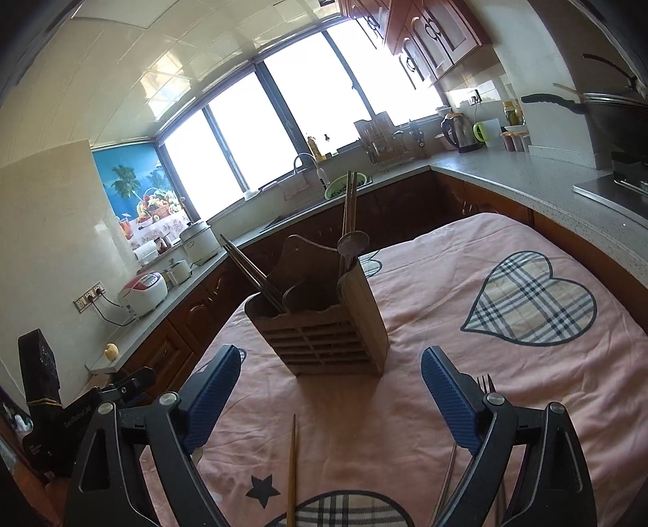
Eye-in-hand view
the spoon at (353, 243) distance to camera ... 25.2 cm.
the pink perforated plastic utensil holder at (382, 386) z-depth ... Not in this picture.
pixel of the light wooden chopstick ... (293, 470)
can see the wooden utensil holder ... 1.
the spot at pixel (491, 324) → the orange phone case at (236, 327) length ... No orange phone case in this image.
